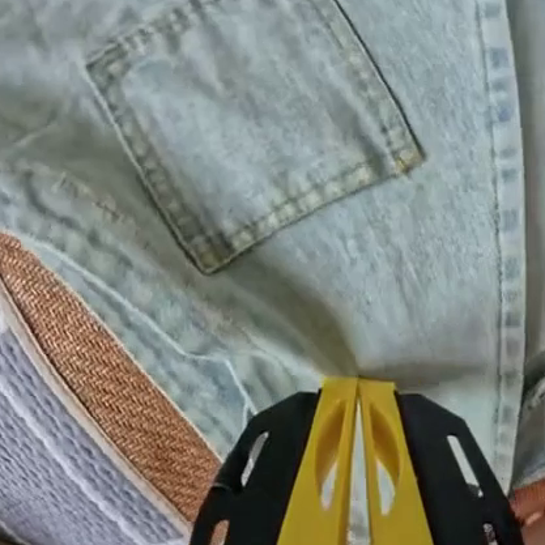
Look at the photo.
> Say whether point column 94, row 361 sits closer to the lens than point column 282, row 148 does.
no
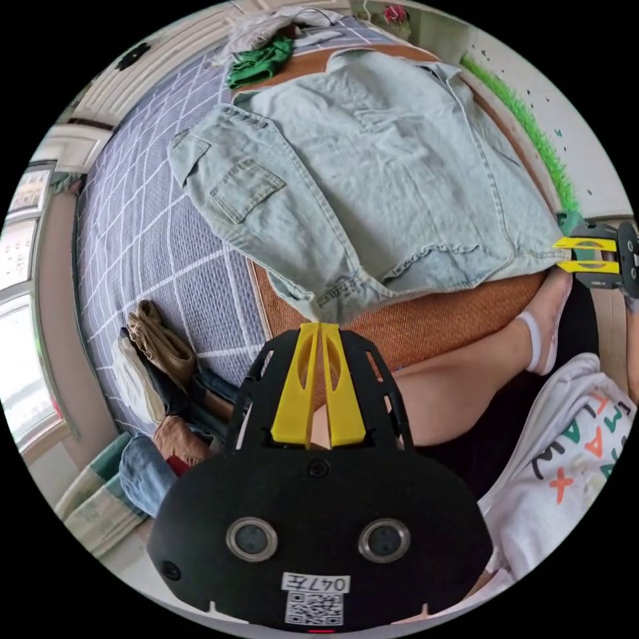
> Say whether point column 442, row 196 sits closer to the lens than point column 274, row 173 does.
yes
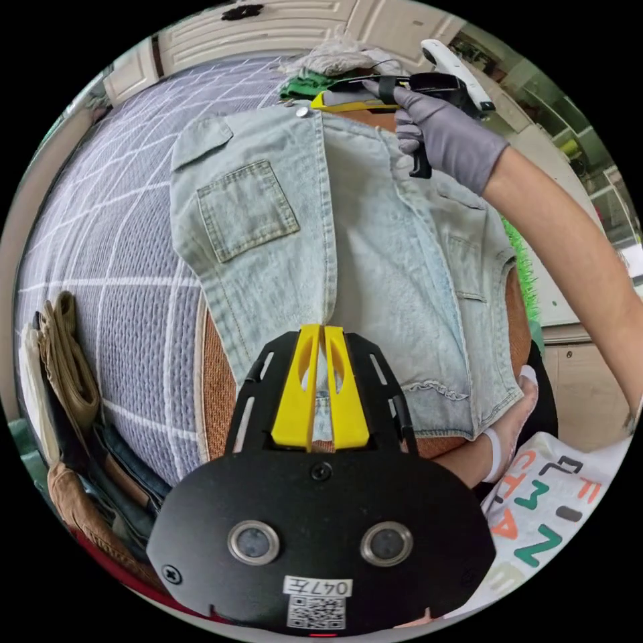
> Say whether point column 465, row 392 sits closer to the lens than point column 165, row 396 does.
no
